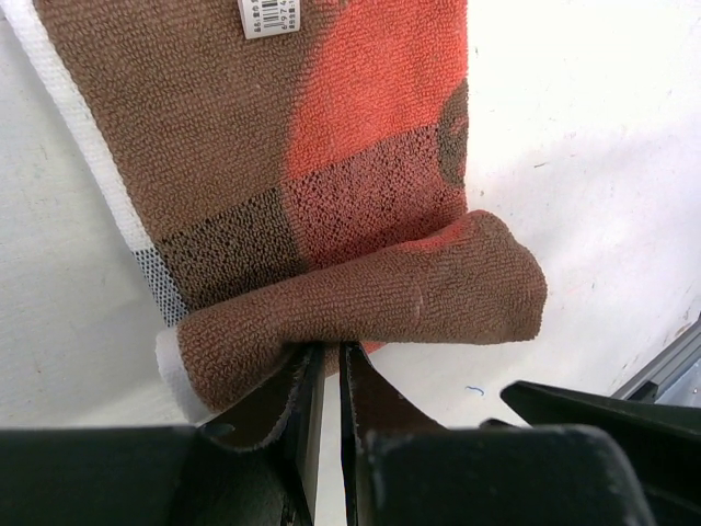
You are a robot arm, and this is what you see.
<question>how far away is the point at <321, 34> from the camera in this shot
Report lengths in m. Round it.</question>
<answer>around 0.13 m</answer>
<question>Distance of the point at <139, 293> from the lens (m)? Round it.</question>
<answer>around 0.13 m</answer>
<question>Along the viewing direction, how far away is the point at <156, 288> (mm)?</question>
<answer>around 131 mm</answer>
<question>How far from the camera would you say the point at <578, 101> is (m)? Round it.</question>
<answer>around 0.24 m</answer>
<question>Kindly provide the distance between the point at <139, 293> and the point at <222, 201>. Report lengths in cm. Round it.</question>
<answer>around 4 cm</answer>
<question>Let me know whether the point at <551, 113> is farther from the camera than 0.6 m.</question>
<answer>no</answer>
